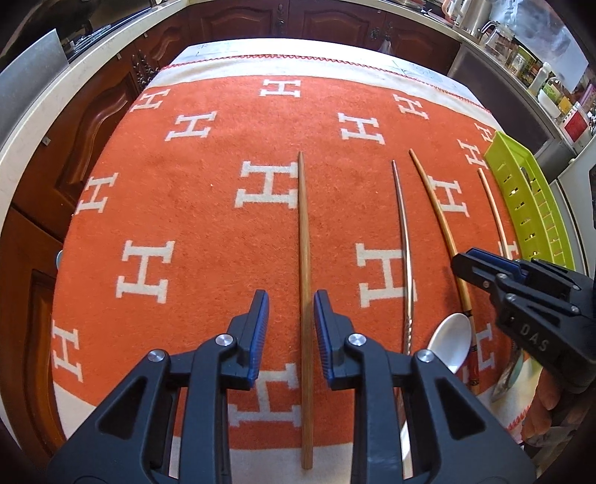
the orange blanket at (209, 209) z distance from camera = 16.4 cm
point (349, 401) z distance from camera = 11.5 cm
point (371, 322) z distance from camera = 13.8 cm
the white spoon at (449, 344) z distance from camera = 12.5 cm
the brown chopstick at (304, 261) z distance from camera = 15.1 cm
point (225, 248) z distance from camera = 15.2 cm
